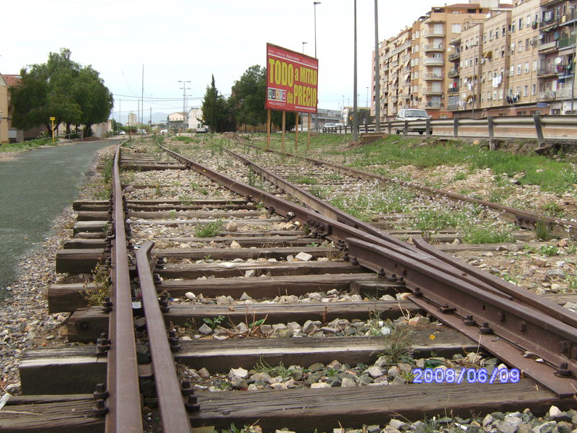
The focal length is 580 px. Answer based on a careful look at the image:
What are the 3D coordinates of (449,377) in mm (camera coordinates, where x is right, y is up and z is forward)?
(786, -784, 2818)

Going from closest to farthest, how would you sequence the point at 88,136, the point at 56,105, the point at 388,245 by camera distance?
the point at 388,245 → the point at 56,105 → the point at 88,136

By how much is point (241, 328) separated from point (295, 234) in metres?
2.82

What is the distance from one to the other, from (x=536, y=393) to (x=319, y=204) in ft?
17.0

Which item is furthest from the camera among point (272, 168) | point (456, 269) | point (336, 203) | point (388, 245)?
point (272, 168)

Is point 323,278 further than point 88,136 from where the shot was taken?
No

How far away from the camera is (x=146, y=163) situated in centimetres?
1585

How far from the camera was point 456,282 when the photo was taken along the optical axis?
358 centimetres

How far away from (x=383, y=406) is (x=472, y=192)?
27.6ft

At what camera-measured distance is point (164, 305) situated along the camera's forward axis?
351 centimetres

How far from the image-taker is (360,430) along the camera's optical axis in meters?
2.40

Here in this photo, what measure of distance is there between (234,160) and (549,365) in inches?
588

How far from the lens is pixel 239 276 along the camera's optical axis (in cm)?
465

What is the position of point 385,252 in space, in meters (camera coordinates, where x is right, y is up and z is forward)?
(0.75, -0.28, 4.46)

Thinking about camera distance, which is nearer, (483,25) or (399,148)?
(399,148)

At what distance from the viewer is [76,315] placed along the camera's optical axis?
324 centimetres

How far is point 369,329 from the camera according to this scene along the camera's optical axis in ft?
11.4

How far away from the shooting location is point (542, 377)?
2.67 metres

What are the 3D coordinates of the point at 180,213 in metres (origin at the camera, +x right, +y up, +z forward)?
(-1.40, 0.03, 7.46)

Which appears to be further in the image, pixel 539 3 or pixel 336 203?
pixel 539 3

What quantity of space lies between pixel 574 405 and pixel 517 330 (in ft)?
2.09

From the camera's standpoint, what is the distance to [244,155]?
65.4 feet

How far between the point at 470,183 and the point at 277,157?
26.7ft
